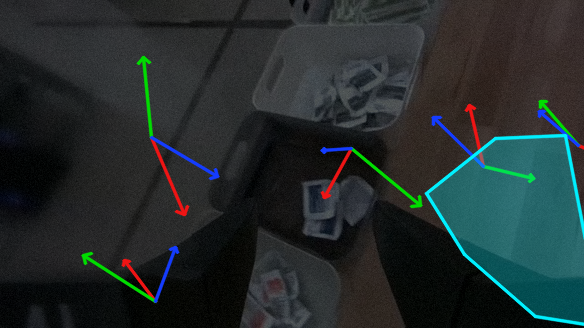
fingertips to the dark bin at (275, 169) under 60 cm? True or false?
True
